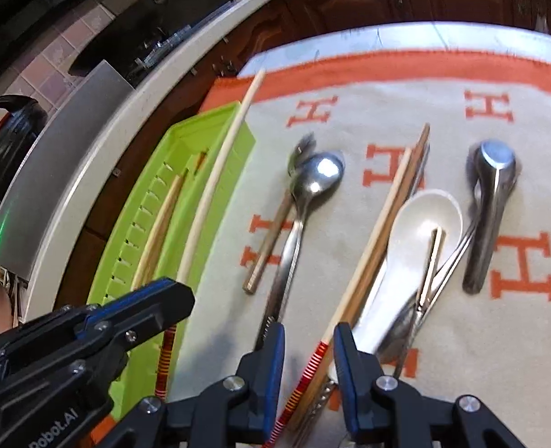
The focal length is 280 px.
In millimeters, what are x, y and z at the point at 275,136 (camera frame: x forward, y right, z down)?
(277, -1, -91)

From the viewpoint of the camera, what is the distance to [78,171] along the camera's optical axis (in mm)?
334

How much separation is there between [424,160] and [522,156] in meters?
0.08

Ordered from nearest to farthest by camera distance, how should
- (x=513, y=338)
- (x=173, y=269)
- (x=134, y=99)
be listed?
(x=513, y=338) → (x=173, y=269) → (x=134, y=99)

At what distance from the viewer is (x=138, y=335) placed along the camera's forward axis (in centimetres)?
9.8

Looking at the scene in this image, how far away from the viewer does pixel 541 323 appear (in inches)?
3.56

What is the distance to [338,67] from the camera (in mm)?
301

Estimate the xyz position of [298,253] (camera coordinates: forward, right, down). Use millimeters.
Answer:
(192, 16, 21)

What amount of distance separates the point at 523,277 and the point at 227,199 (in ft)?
0.79

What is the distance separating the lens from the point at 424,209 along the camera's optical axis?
15.0 centimetres

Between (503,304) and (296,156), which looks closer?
(503,304)

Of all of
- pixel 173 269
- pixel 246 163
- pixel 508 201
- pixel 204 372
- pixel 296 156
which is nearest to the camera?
pixel 508 201

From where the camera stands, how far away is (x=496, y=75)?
188mm

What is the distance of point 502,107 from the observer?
168mm

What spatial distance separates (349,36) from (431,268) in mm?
404

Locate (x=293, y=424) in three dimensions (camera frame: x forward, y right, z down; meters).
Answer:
(0.129, 0.008, 0.114)

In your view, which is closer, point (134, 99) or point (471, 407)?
point (471, 407)

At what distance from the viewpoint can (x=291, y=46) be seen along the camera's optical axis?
0.43m

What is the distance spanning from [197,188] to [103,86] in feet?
1.10

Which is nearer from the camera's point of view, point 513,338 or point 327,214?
point 513,338

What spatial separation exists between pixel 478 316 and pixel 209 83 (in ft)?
1.84

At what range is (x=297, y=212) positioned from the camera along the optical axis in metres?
0.20

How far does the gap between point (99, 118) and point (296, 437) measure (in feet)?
1.59
